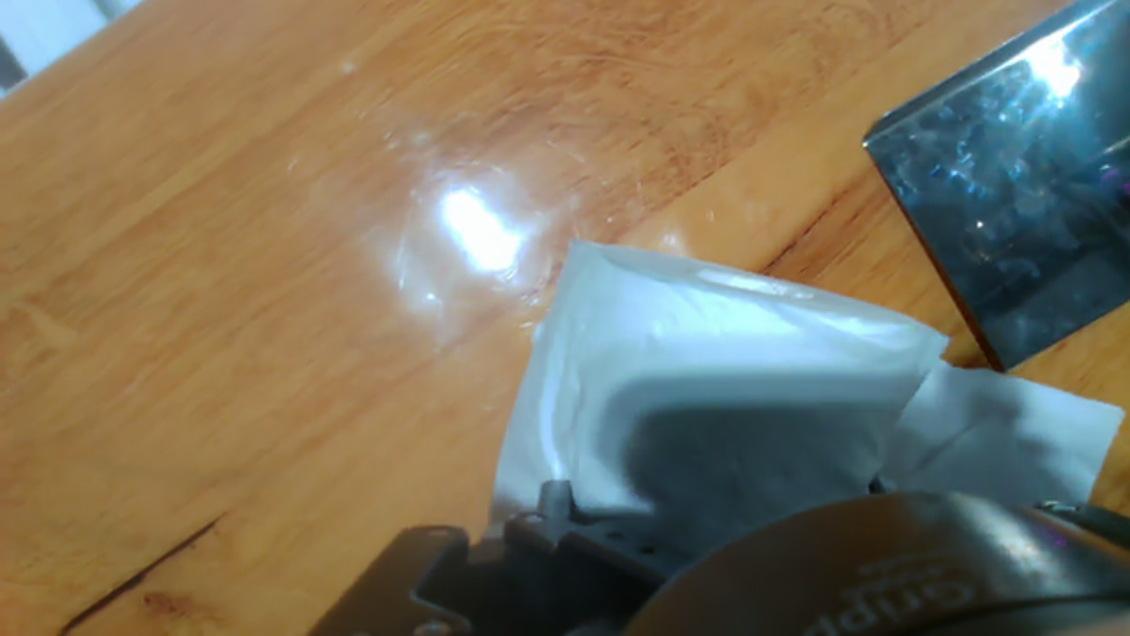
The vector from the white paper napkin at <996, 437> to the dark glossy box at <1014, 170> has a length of 9.4 centimetres.
